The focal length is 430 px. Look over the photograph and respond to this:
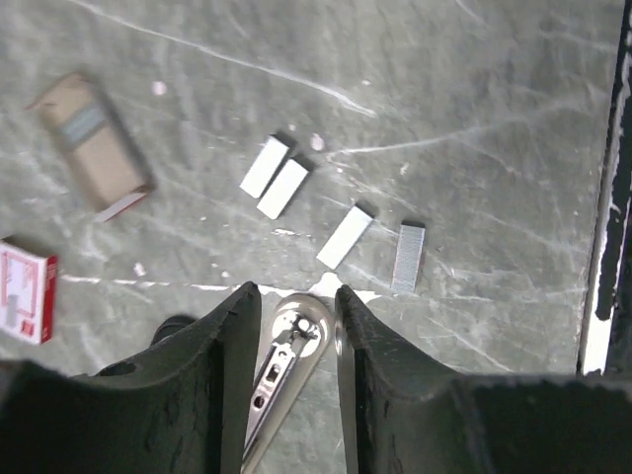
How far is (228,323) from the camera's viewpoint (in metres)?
0.102

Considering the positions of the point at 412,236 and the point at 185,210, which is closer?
the point at 412,236

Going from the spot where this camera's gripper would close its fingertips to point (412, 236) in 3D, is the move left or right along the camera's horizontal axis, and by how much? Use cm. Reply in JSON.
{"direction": "right", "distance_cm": 5.5}

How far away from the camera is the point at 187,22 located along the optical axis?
22.2 cm

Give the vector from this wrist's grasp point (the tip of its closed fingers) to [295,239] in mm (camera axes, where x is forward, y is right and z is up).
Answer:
(90, -5, 17)

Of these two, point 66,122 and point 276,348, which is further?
point 66,122

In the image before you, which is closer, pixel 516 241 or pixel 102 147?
pixel 516 241

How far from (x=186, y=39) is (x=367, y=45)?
9.7cm

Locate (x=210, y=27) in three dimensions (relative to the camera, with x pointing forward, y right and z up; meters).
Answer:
(0.220, -0.054, 0.109)

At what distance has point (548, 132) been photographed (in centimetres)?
19.4

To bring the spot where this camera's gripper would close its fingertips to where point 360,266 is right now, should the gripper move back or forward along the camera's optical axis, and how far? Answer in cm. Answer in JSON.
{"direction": "forward", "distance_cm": 8.4}

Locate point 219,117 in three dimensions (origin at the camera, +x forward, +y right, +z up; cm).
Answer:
(23.1, -5.2, 6.5)

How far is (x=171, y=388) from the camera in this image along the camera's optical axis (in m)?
0.060

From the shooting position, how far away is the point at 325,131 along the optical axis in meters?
0.219

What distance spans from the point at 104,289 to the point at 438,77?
0.795 ft

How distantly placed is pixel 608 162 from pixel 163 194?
23.1 cm

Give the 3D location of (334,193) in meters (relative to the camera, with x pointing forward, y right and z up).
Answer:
(0.227, 0.010, 0.023)

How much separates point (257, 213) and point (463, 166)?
0.367ft

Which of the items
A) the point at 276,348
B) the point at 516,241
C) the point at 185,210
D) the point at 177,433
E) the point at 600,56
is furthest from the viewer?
the point at 185,210

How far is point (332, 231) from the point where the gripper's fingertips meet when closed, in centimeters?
8.7

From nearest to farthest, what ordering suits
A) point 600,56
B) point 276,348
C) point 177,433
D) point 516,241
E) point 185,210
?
1. point 177,433
2. point 600,56
3. point 516,241
4. point 276,348
5. point 185,210

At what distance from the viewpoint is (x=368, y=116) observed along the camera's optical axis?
0.695 feet

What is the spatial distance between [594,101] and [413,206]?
0.299 ft

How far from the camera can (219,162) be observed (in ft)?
0.782

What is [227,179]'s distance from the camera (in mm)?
240

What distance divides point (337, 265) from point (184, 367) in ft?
0.523

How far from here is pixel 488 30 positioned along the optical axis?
189 millimetres
